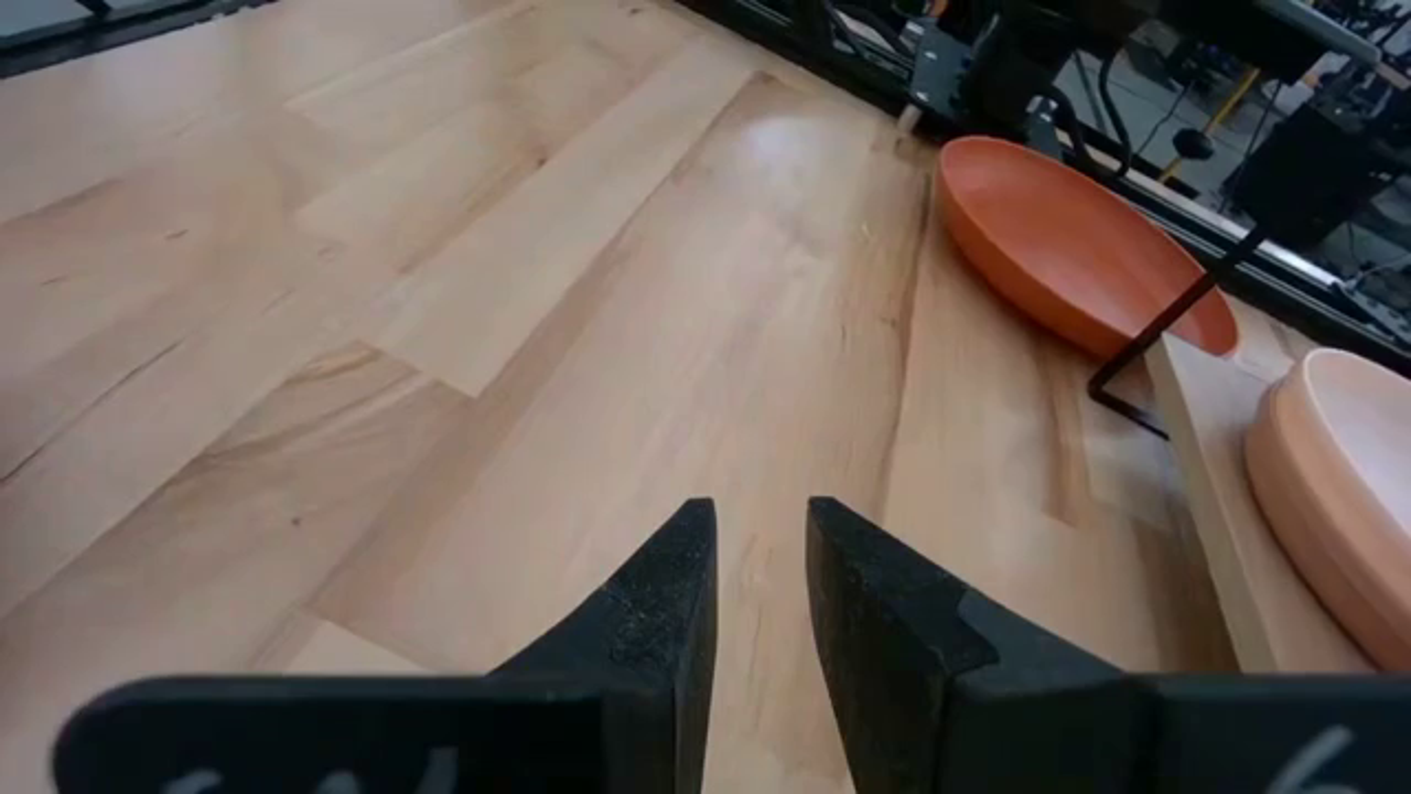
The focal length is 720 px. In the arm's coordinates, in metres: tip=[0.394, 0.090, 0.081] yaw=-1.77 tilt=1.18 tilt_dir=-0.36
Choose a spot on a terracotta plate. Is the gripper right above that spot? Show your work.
Terracotta plate: at (1330, 433)
Where the gripper would land: (603, 742)
Offset right in the image ≈ 0.222 m
Offset up in the image ≈ 0.100 m
Image right, in the arm's axes = (cos(yaw), sin(yaw)) = (cos(-1.77), sin(-1.77)) = (-0.198, -0.980)
Image up, in the arm's axes = (-sin(yaw), cos(yaw)) = (0.980, -0.198)
Move = offset right * image right + offset up * image up = 0.222 * (-0.198, -0.980) + 0.100 * (0.980, -0.198) = (0.054, -0.237) m
Goal = tip + move = (0.394, 0.090) + (0.054, -0.237) = (0.448, -0.147) m
Length of the move = sqrt(0.054^2 + (-0.237)^2) = 0.243 m
Lined up (within 0.02 m)? 0.243 >= 0.02, so no
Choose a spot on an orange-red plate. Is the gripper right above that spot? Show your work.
Orange-red plate: at (1065, 250)
Where the gripper would land: (603, 742)
Offset right in the image ≈ 0.263 m
Offset up in the image ≈ 0.328 m
Image right, in the arm's axes = (cos(yaw), sin(yaw)) = (cos(-1.77), sin(-1.77)) = (-0.198, -0.980)
Image up, in the arm's axes = (-sin(yaw), cos(yaw)) = (0.980, -0.198)
Move = offset right * image right + offset up * image up = 0.263 * (-0.198, -0.980) + 0.328 * (0.980, -0.198) = (0.269, -0.323) m
Goal = tip + move = (0.394, 0.090) + (0.269, -0.323) = (0.663, -0.233) m
Length of the move = sqrt(0.269^2 + (-0.323)^2) = 0.420 m
Lined up (within 0.02 m)? 0.420 >= 0.02, so no
